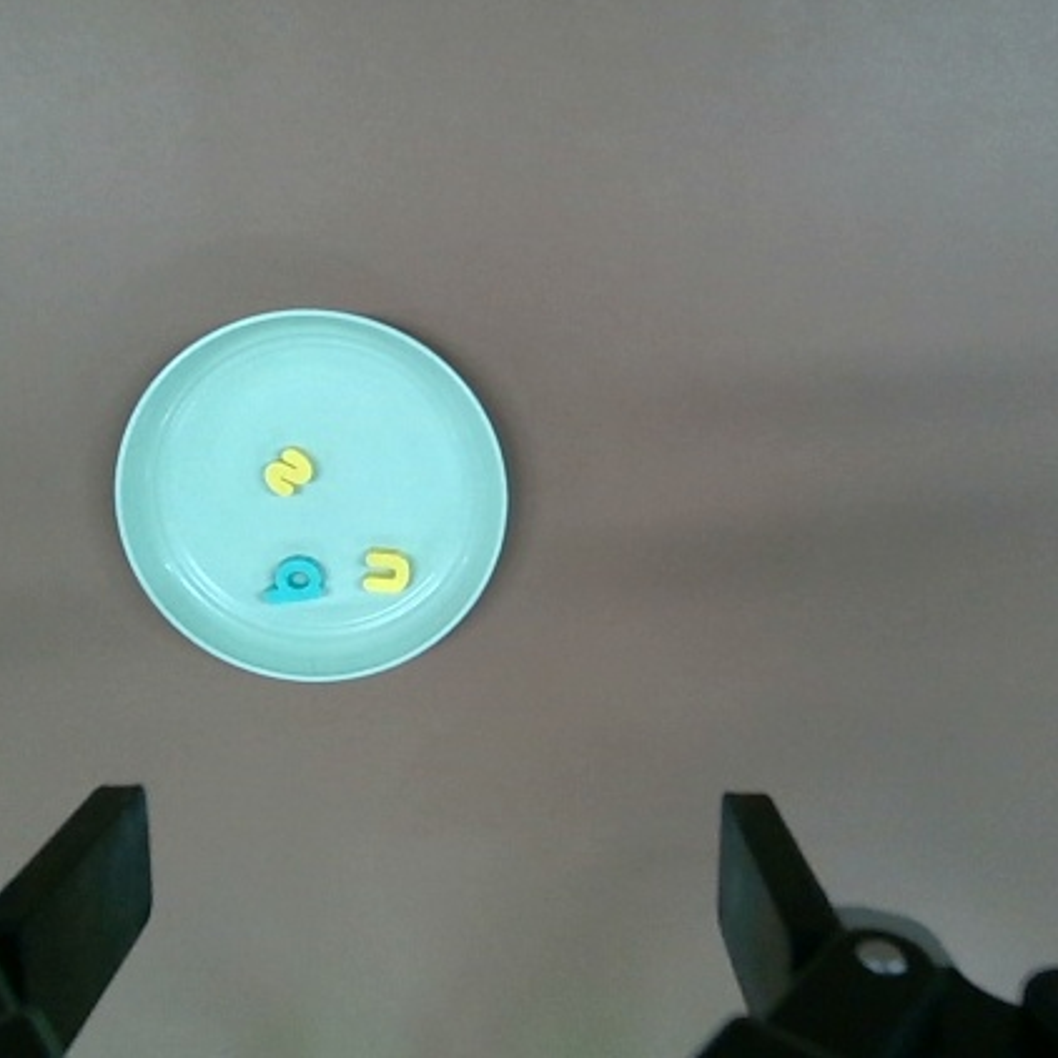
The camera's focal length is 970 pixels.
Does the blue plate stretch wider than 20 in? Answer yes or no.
no
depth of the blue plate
Its depth is about 20.3 in.
